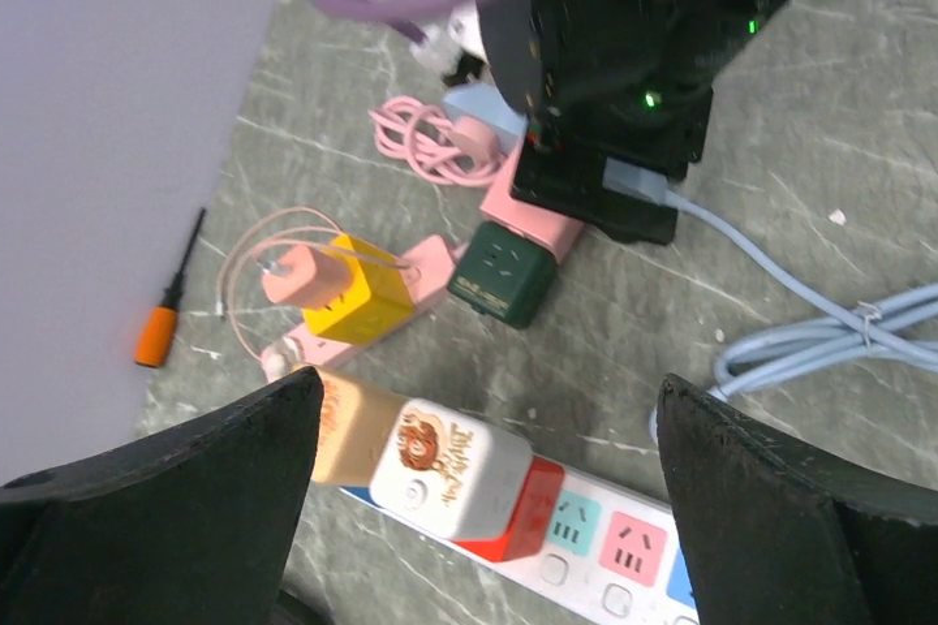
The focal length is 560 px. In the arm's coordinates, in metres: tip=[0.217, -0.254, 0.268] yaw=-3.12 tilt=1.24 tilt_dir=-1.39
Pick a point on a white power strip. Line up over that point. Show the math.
White power strip: pixel (612, 547)
Where the gripper would land: (665, 454)
Error right in the image ≈ -0.031 m
Error up in the image ≈ -0.056 m
Image right, in the arm's axes = (cos(yaw), sin(yaw)) = (cos(-3.12), sin(-3.12)) = (-1.000, -0.022)
Image up, in the arm's axes = (-sin(yaw), cos(yaw)) = (0.022, -1.000)
Move = error right · image right + error up · image up = -0.031 · (-1.000, -0.022) + (-0.056) · (0.022, -1.000) = (0.030, 0.057) m
Target = tip + move = (0.217, -0.254) + (0.030, 0.057) = (0.247, -0.197) m
Distance to move = √(0.030² + 0.057²) = 0.064 m
Lined up before moving (within 0.02 m)? 0.064 ≥ 0.02, so no
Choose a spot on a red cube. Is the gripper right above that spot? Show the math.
Red cube: pixel (534, 511)
Where the gripper would land: (665, 454)
Error right in the image ≈ -0.067 m
Error up in the image ≈ -0.036 m
Image right, in the arm's axes = (cos(yaw), sin(yaw)) = (cos(-3.12), sin(-3.12)) = (-1.000, -0.022)
Image up, in the arm's axes = (-sin(yaw), cos(yaw)) = (0.022, -1.000)
Move = error right · image right + error up · image up = -0.067 · (-1.000, -0.022) + (-0.036) · (0.022, -1.000) = (0.066, 0.037) m
Target = tip + move = (0.217, -0.254) + (0.066, 0.037) = (0.283, -0.217) m
Distance to move = √(0.066² + 0.037²) = 0.076 m
Lined up (within 0.02 m)? 0.076 ≥ 0.02, so no
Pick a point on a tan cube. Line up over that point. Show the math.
Tan cube: pixel (351, 430)
Where the gripper would land: (665, 454)
Error right in the image ≈ -0.140 m
Error up in the image ≈ 0.005 m
Image right, in the arm's axes = (cos(yaw), sin(yaw)) = (cos(-3.12), sin(-3.12)) = (-1.000, -0.022)
Image up, in the arm's axes = (-sin(yaw), cos(yaw)) = (0.022, -1.000)
Move = error right · image right + error up · image up = -0.140 · (-1.000, -0.022) + 0.005 · (0.022, -1.000) = (0.140, -0.002) m
Target = tip + move = (0.217, -0.254) + (0.140, -0.002) = (0.357, -0.256) m
Distance to move = √(0.140² + (-0.002)²) = 0.140 m
Lined up before moving (within 0.02 m)? 0.140 ≥ 0.02, so no
